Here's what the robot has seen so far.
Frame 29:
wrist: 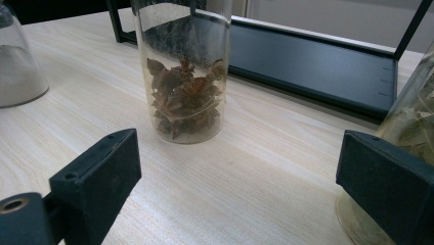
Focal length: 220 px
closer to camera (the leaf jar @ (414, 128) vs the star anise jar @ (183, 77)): leaf jar
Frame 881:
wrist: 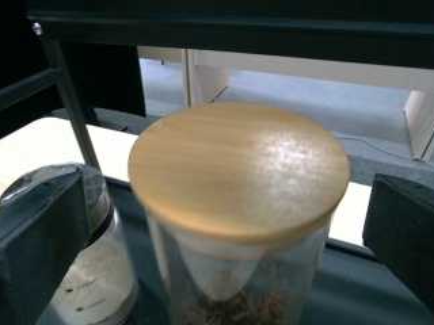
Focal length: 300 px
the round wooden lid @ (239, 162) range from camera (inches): 3.5
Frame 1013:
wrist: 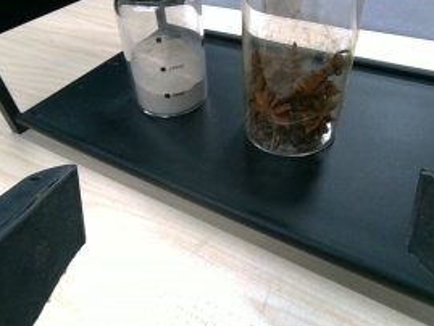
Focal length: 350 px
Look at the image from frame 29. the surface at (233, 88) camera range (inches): 10.3
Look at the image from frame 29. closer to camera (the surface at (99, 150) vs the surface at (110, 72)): surface at (99, 150)
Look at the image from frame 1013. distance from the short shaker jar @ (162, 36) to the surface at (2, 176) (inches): 5.9
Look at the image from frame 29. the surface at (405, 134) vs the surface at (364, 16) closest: surface at (405, 134)
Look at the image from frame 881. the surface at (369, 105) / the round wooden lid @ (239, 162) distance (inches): 82.1
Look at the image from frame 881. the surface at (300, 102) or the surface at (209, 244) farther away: surface at (300, 102)
